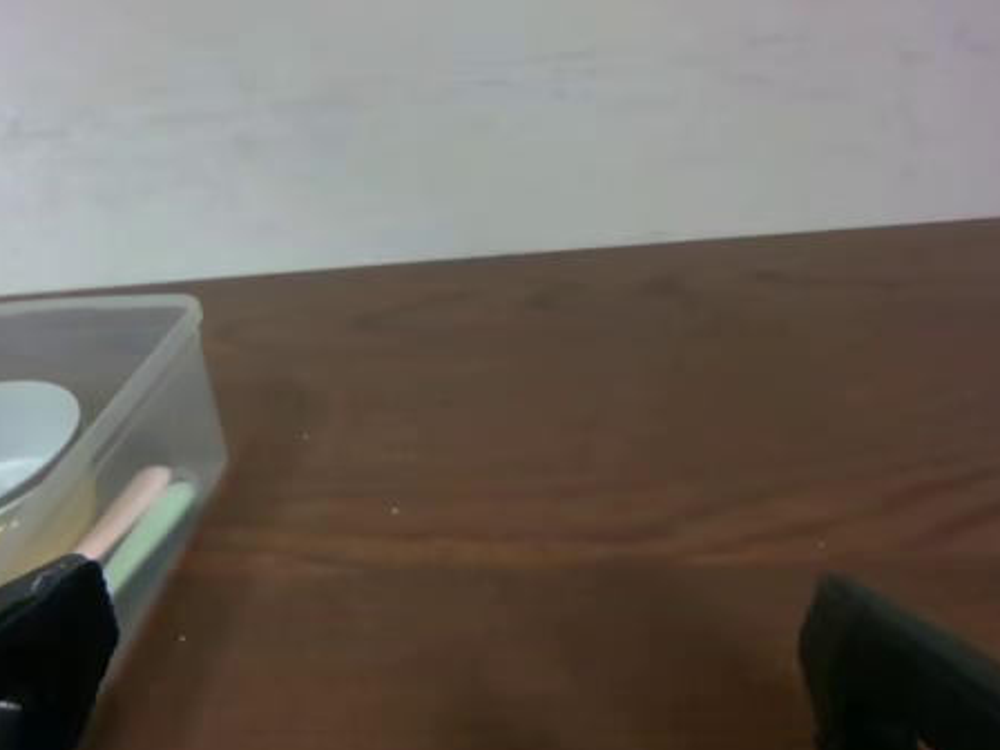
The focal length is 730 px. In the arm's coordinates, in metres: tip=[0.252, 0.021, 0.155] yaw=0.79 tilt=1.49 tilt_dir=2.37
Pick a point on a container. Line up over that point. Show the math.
Container: pixel (103, 344)
Spot straight below the gripper: below the picture
Error right in the picture ≈ -0.200 m
Error up in the picture ≈ 0.275 m
Picture right, in the arm's axes = (cos(yaw), sin(yaw)) = (cos(0.79), sin(0.79)) = (0.704, 0.710)
Picture up, in the arm's axes = (-sin(yaw), cos(yaw)) = (-0.710, 0.704)
Move = error right * picture right + error up * picture up = -0.200 * (0.704, 0.710) + 0.275 * (-0.710, 0.704) = (-0.336, 0.052) m
Target = tip + move = (0.252, 0.021) + (-0.336, 0.052) = (-0.084, 0.073) m
Length of the move = sqrt((-0.336)^2 + 0.052^2) = 0.340 m
Lined up to begin with (within 0.02 m)? 0.340 >= 0.02, so no
